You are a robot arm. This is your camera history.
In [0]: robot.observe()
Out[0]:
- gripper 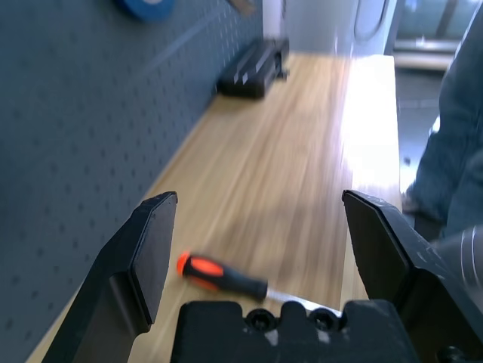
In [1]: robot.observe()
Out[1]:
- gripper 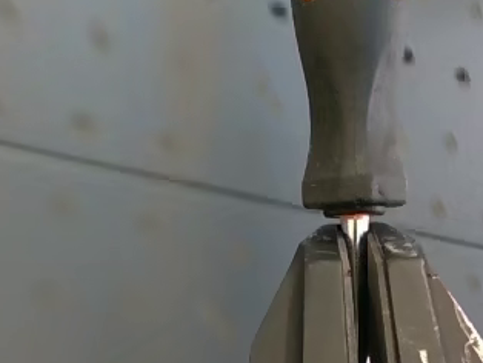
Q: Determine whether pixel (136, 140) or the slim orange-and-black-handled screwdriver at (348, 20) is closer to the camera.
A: slim orange-and-black-handled screwdriver at (348, 20)
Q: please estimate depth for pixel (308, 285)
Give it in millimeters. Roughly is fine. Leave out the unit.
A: 105
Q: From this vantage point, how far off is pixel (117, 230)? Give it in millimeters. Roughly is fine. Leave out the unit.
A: 186
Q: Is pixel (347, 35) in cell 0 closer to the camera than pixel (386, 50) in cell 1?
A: No.
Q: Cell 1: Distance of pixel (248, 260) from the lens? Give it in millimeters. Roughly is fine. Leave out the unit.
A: 199
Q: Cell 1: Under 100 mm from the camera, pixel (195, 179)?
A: No.
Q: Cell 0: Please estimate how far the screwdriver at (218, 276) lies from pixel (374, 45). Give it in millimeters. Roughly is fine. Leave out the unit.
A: 929
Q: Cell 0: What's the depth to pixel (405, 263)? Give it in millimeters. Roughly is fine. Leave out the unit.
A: 78
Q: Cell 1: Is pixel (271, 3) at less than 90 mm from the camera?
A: No.
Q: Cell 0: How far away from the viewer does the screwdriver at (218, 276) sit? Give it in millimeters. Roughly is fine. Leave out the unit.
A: 259
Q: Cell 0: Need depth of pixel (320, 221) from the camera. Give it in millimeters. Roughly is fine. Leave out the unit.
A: 309
